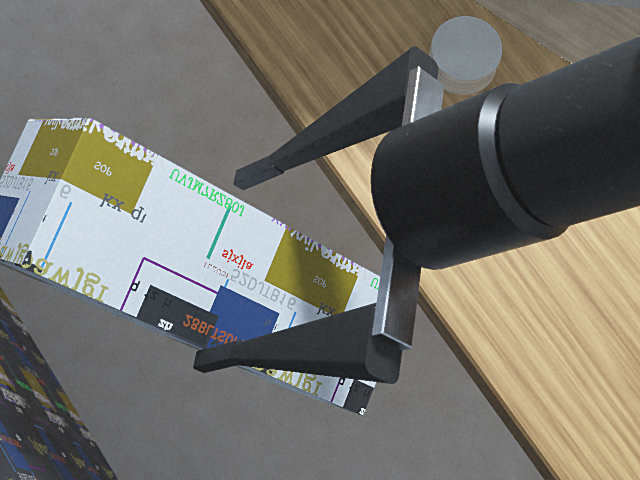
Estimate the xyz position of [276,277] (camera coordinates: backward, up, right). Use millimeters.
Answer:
(-496, -18, -20)

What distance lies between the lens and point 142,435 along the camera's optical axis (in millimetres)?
1348

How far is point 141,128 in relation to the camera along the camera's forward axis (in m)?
1.466

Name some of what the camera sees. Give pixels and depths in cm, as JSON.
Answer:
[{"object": "box", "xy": [169, 248], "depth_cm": 46.2}]

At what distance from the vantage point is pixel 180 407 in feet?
4.456

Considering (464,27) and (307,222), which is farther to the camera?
(307,222)

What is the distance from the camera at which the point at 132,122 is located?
1.468 metres

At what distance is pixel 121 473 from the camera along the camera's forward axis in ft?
4.379

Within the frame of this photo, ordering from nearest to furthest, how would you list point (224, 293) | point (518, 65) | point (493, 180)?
point (493, 180)
point (224, 293)
point (518, 65)

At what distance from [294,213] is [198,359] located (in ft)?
3.147

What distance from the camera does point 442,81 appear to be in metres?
0.657

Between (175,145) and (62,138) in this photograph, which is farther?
(175,145)

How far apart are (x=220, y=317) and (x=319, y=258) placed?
0.196ft

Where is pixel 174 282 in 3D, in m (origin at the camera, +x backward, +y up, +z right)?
(-0.465, -0.019, -0.064)

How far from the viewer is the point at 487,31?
2.142 ft

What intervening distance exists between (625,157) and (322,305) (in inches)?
8.57

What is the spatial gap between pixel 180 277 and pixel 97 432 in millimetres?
939

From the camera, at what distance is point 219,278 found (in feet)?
1.567
